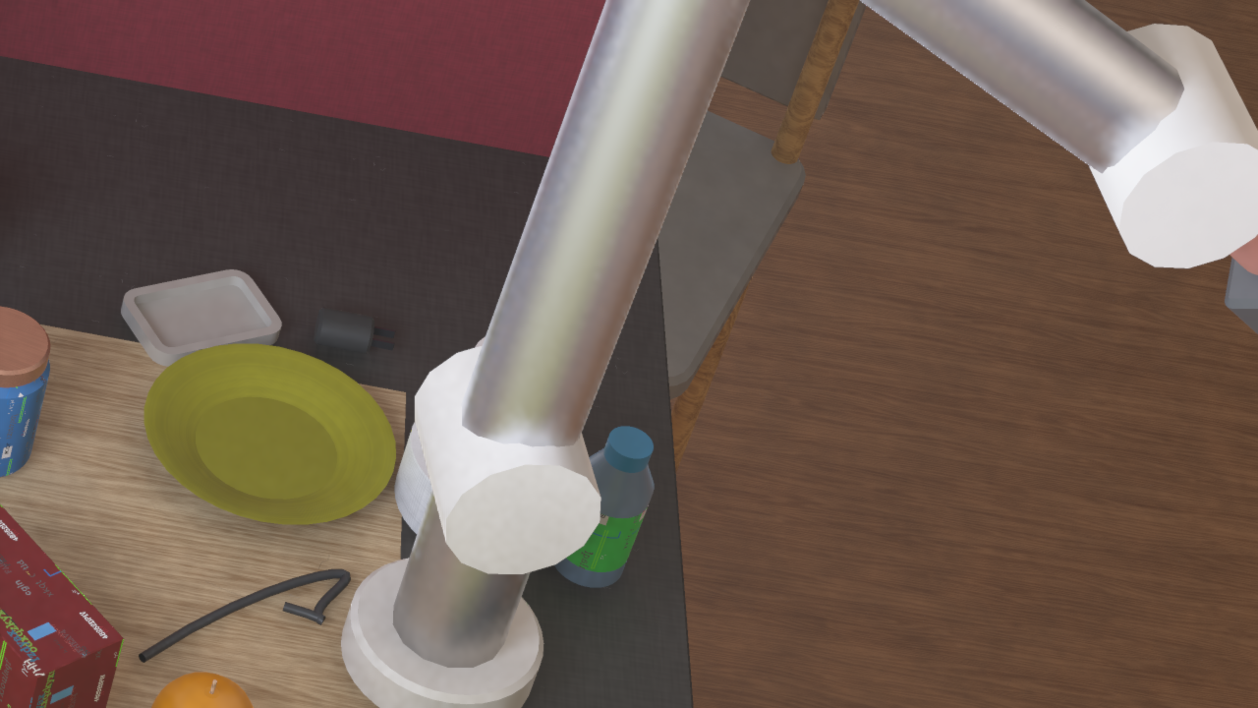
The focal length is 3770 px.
Guess how far the surface at (x=2, y=140) is from the lens. I need it in metres. Leave out the unit. -> 2.67
Estimate how far the surface at (x=670, y=176) lies from the tray at (x=200, y=315) in the physical scene. I need it in metres. Leave out the unit. -> 0.57
Where along the depth axis is the plate at (x=269, y=434), counting from the camera? I need it in metres. Leave out the unit. -> 2.52
Do you think the surface at (x=938, y=26) or the tray at (x=200, y=315) is closer to the camera? -> surface at (x=938, y=26)
how far away is the surface at (x=42, y=383) from the camera in this shot
I need it in metres. Leave out the unit. -> 2.38
does the camera sit more than 5 m from the bottle at (x=617, y=508) -> no
